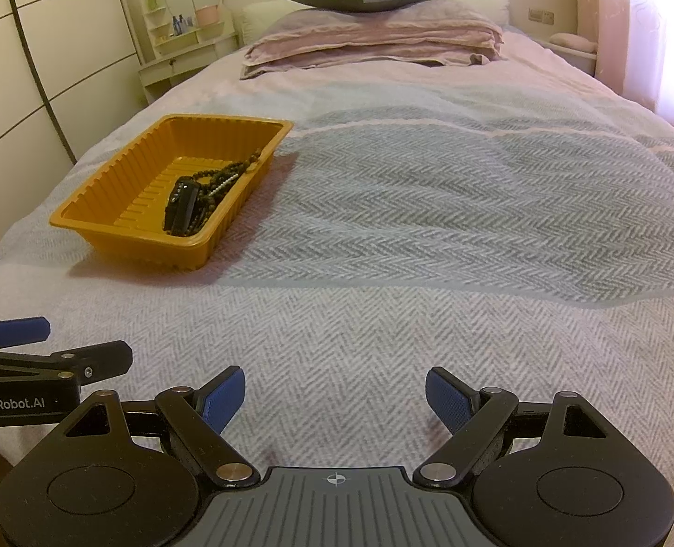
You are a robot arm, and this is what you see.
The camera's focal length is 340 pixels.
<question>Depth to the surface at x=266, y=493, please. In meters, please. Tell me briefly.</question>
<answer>Seen from the camera, the surface at x=266, y=493 lies at a depth of 0.050 meters.</answer>
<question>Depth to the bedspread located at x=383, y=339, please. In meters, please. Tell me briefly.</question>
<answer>Seen from the camera, the bedspread located at x=383, y=339 lies at a depth of 0.212 meters.</answer>
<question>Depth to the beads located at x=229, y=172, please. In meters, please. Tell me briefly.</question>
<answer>Seen from the camera, the beads located at x=229, y=172 lies at a depth of 0.399 meters.</answer>
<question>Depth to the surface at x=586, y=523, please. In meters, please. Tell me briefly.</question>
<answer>Seen from the camera, the surface at x=586, y=523 lies at a depth of 0.034 meters.</answer>
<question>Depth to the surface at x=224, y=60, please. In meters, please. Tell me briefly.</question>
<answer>Seen from the camera, the surface at x=224, y=60 lies at a depth of 1.227 meters.</answer>
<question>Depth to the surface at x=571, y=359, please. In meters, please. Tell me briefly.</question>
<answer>Seen from the camera, the surface at x=571, y=359 lies at a depth of 0.176 meters.</answer>
